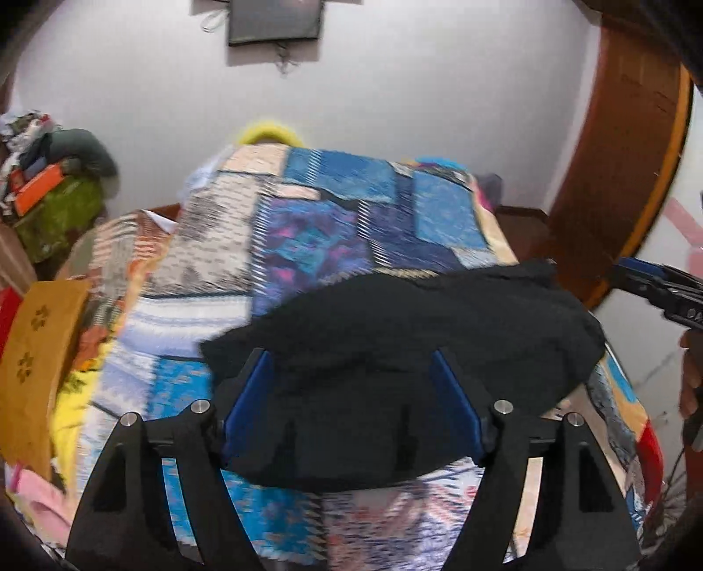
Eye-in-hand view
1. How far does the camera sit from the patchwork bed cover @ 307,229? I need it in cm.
The depth is 45.1 cm.
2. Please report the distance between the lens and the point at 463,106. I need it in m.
1.158 m, roughly.
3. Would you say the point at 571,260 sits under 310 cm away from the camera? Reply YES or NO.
YES.
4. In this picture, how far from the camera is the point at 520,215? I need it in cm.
Around 185.2 cm.
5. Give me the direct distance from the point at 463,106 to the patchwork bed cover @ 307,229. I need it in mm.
Roughly 1327 mm in a straight line.
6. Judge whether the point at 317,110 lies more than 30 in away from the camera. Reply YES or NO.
YES.
